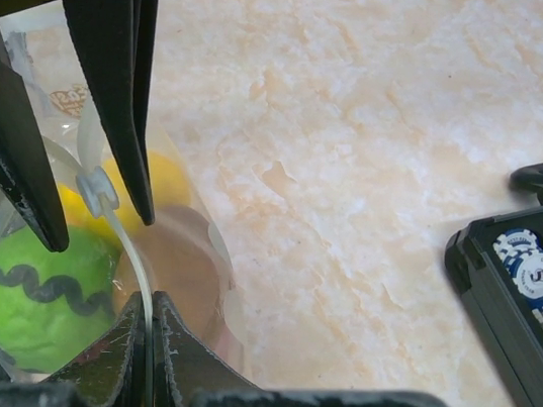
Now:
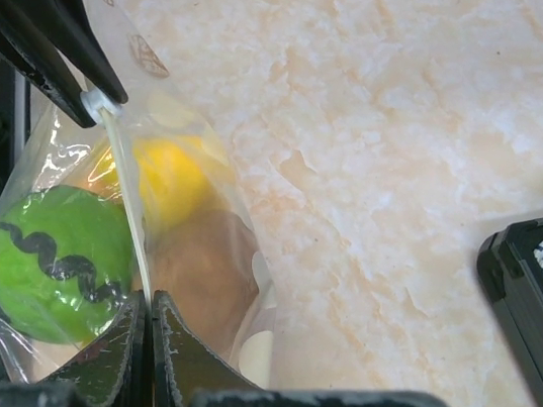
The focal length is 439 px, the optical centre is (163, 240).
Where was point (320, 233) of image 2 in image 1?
[302, 236]
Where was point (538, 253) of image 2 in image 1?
[497, 247]
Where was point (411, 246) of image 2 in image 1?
[385, 246]
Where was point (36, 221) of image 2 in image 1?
moved
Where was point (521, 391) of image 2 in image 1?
[490, 374]
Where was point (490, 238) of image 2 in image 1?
[455, 235]
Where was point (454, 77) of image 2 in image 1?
[414, 96]
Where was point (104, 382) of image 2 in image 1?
on the gripper
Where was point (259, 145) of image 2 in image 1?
[242, 157]
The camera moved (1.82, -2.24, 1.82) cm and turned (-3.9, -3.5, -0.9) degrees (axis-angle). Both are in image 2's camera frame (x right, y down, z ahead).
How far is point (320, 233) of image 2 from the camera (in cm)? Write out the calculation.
Same point in image 1: (302, 236)
Lens distortion: small
Corrected for the turn = (302, 236) rotated by (3.9, 3.5, 0.9) degrees = (333, 208)
Shift in y = 208 - 233 = -25 px
Pixels from centre = 208 - 240 = -32 px
Depth = (focal length × move down - pixels from centre × move ahead) / shift = (439 × (-2.24) - (-32) × 1.82) / (-25) = (-983.36 - (-58.24)) / (-25) = -925.12 / (-25) = 37.0 cm
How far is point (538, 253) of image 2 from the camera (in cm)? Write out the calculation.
Same point in image 1: (497, 247)
Lens distortion: too large to triangulate
Depth by eye ≈ 30.3 cm
